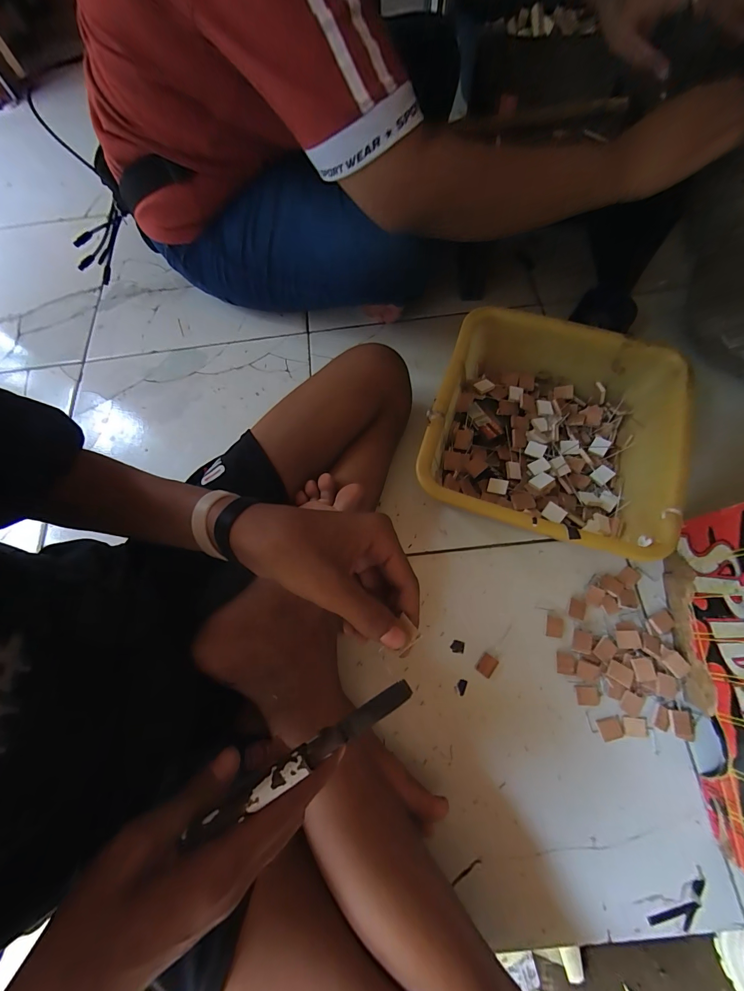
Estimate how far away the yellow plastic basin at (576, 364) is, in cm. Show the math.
Edges: (436, 394), (689, 462)
Physical size across the line of sight ≈ 32.0 cm
Apparent size = √((689 − 436)² + (462 − 394)²) = 262 px
Focal length ≈ 360 px
Depth = focal length × physical size / apparent size = 360 × 32.0 / 262 = 44.0 cm
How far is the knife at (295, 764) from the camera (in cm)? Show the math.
Edges: (182, 837), (411, 691)
Physical size across the line of sight ≈ 16.4 cm
Apparent size = √((411 − 182)² + (837 − 691)²) = 272 px
Depth = focal length × physical size / apparent size = 360 × 16.4 / 272 = 21.7 cm
